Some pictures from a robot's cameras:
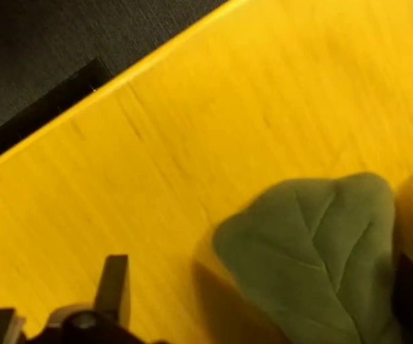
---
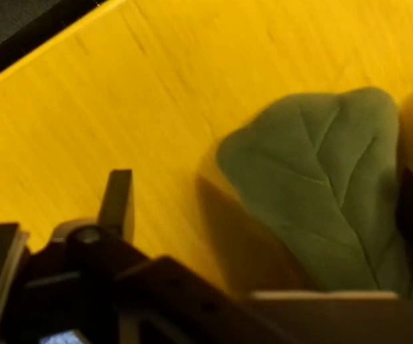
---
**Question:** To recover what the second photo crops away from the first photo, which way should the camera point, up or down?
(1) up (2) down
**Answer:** (1) up

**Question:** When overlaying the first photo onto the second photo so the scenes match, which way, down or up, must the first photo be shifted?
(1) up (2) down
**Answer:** (1) up

